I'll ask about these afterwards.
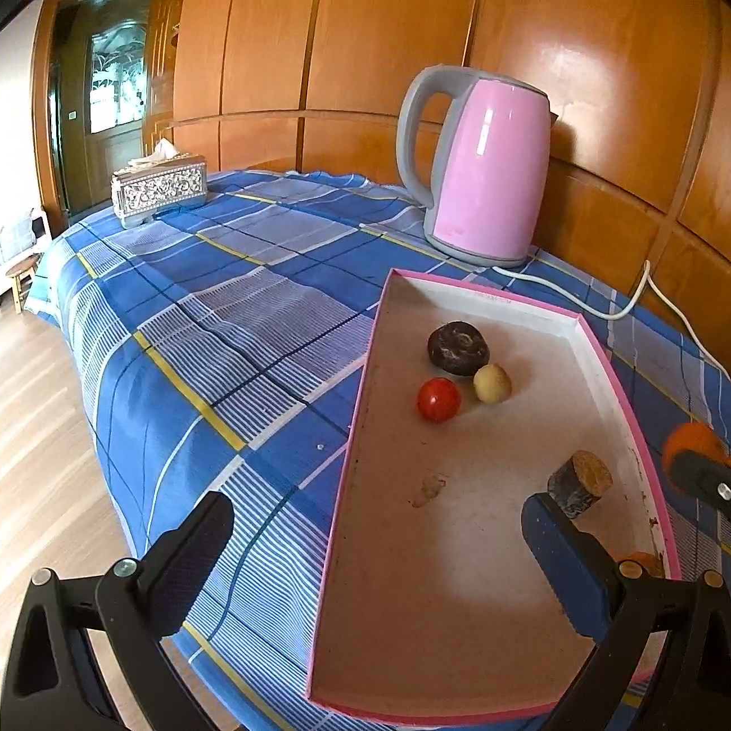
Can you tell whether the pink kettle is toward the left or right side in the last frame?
right
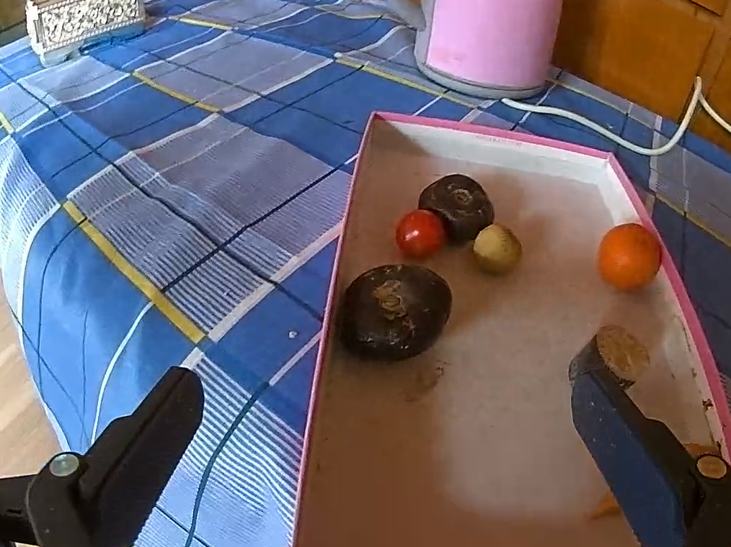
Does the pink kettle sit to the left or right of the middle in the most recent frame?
right
